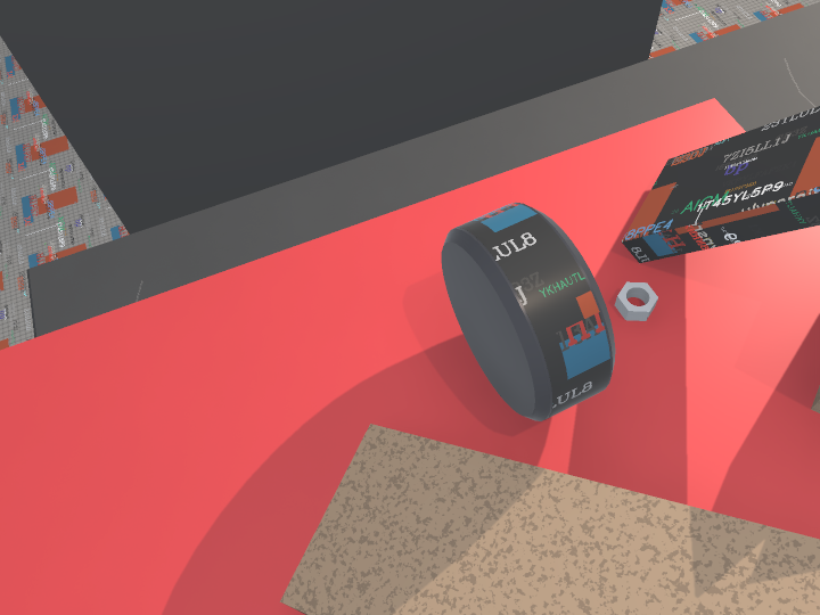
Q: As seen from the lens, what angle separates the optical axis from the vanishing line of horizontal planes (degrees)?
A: about 57 deg
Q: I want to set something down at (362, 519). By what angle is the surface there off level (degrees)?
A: about 19 deg
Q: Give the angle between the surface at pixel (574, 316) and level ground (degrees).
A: about 38 deg
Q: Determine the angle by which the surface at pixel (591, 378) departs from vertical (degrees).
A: about 11 deg
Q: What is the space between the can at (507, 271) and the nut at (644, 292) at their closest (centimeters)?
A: about 3.7 cm
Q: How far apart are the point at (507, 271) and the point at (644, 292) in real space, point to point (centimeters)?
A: about 11.1 cm
